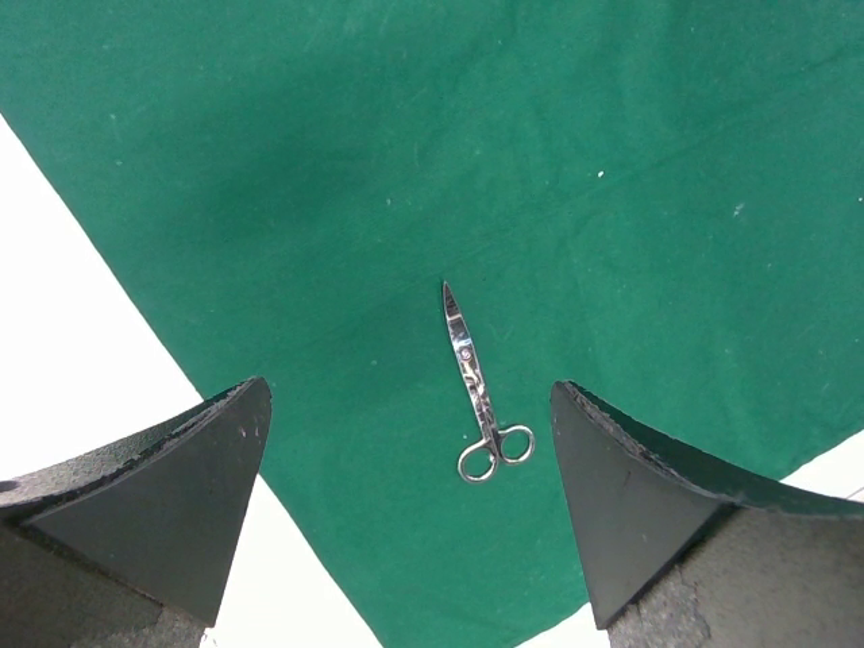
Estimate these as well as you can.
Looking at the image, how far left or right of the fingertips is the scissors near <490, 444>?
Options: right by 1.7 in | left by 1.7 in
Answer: right by 1.7 in
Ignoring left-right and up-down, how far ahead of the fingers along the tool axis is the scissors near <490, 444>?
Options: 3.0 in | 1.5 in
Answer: 3.0 in
